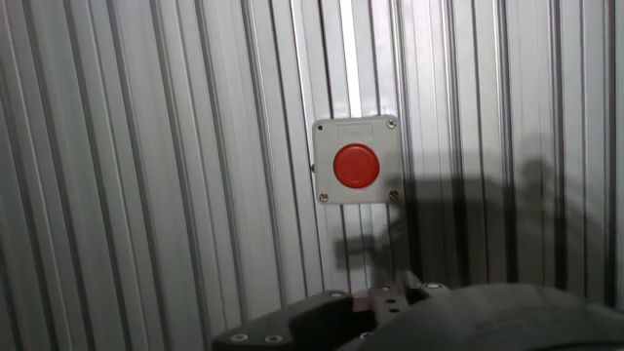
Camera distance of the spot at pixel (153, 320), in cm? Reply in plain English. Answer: In this image, the depth of the spot at pixel (153, 320) is roughly 47.7 cm.
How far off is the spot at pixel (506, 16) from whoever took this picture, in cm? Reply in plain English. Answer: The spot at pixel (506, 16) lies at roughly 39.0 cm from the camera.
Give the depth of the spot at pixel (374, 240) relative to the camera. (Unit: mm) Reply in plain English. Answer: From the viewpoint of this photo, the spot at pixel (374, 240) is 437 mm away.
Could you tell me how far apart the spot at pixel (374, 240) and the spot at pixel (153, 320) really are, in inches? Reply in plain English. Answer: A straight line from the spot at pixel (374, 240) to the spot at pixel (153, 320) would be 10.0 in long.
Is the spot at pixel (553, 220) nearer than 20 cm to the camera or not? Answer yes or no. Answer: no
